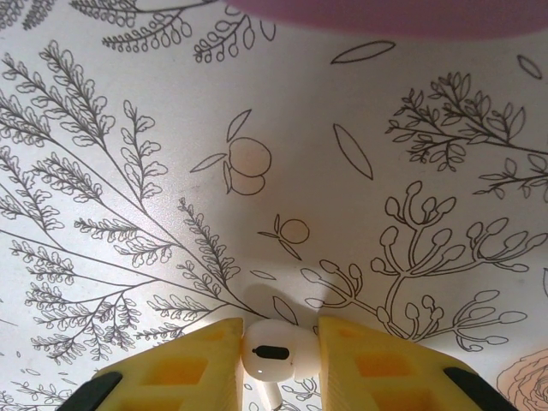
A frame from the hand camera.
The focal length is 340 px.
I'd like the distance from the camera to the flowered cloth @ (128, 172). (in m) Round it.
The z-distance from the camera to the flowered cloth @ (128, 172) is 0.08 m.

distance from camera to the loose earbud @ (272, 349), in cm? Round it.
From the lens, the loose earbud @ (272, 349) is about 8 cm away.

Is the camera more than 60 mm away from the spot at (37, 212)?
yep

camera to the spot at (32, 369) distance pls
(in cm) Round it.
The spot at (32, 369) appears at a camera distance of 12 cm.

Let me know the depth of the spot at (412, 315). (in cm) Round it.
The estimated depth of the spot at (412, 315) from the camera is 9 cm.

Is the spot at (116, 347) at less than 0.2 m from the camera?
yep

